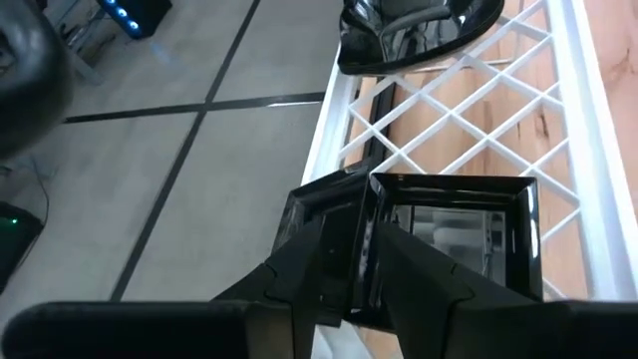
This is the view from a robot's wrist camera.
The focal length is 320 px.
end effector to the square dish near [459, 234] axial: 0.014 m
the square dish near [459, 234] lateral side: Right
